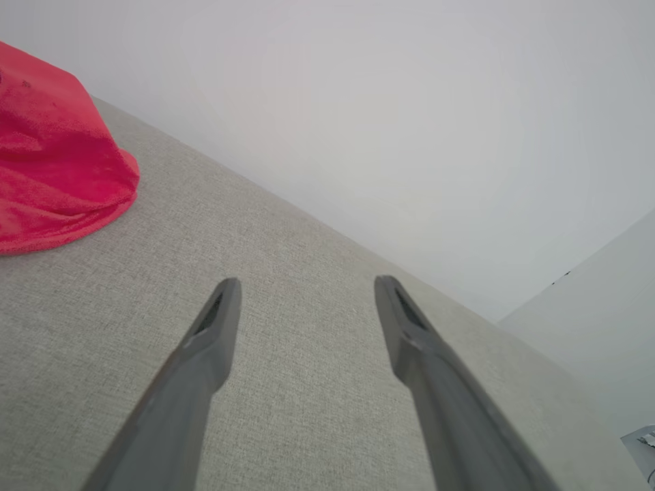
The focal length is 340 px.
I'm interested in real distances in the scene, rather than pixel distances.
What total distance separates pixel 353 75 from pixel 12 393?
0.518 m

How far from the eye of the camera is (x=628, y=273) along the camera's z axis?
2.791 feet

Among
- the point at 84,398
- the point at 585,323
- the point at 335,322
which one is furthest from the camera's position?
the point at 585,323

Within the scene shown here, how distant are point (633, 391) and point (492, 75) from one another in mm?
1293

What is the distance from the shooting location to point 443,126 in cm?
55.5

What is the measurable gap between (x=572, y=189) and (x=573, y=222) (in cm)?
7.9

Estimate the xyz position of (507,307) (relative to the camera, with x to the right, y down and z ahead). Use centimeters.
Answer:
(42.8, 14.8, 82.0)

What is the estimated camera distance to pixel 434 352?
7.5 centimetres

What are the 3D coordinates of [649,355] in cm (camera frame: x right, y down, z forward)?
(100.2, 34.4, 105.8)

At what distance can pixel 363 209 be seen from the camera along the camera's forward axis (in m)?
0.641

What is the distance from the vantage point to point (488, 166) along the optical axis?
603 mm

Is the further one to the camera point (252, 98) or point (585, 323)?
point (585, 323)

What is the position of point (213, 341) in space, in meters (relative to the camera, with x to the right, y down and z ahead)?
(-0.027, 0.023, 0.078)

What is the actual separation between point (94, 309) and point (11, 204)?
7.8 cm

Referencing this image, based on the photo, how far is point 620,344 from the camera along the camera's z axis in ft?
3.344

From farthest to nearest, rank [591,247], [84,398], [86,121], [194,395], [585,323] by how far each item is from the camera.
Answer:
1. [585,323]
2. [591,247]
3. [86,121]
4. [84,398]
5. [194,395]

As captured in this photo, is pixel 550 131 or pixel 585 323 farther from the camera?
pixel 585 323

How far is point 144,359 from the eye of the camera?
189mm

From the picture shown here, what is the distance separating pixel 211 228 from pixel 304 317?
0.383 feet

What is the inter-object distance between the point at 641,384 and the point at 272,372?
1.490m

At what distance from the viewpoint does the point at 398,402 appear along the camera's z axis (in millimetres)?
278

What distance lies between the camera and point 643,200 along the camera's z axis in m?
0.659

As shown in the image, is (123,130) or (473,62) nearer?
(123,130)
